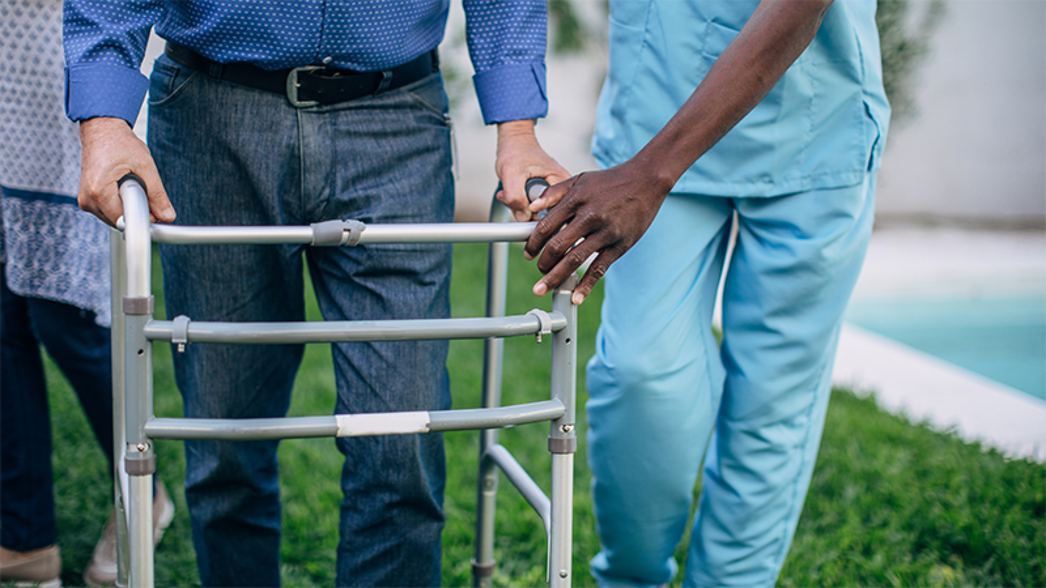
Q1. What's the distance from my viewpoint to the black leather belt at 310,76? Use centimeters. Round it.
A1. It's about 174 cm away.

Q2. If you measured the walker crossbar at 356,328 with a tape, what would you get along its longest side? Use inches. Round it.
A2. 19 in, roughly.

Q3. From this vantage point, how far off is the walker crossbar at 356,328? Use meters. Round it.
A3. 1.48 m.

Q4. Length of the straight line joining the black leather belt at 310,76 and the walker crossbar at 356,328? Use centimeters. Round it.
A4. They're about 43 cm apart.

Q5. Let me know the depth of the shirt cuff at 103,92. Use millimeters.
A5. I'd say 1600 mm.

